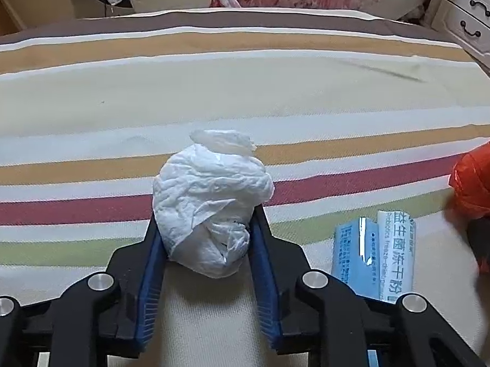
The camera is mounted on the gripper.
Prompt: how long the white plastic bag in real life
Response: My estimate is 1.9 inches.

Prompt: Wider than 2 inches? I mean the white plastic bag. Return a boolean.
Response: false

